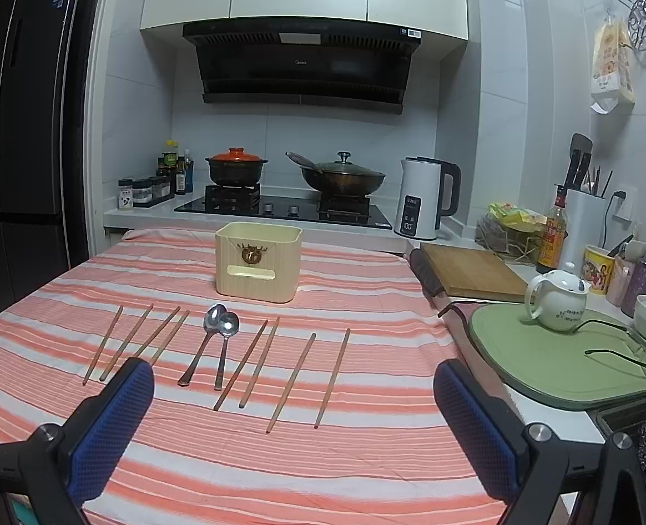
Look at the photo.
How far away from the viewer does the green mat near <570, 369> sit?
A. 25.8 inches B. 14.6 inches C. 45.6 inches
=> B.
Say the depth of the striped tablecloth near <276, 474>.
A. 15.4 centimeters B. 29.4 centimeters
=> B.
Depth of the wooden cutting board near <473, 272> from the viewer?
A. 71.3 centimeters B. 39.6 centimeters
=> A.
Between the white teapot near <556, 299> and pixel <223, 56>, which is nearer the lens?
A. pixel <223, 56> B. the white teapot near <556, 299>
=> B.
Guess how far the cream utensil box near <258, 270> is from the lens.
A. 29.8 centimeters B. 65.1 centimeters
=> B.
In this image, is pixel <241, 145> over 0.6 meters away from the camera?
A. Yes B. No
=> A.
